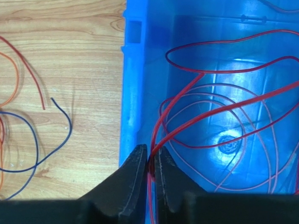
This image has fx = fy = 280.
1. what's the forward distance to the blue bin at (137, 64) from the fingertips along the approach axis
In centimetres, please. Answer in JSON.
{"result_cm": 3.0}
2. What side-to-side motion aligns the claw with the blue bin at (137, 64)? In centimetres, please. Answer in JSON. Count left as positive.
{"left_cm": 0.6}
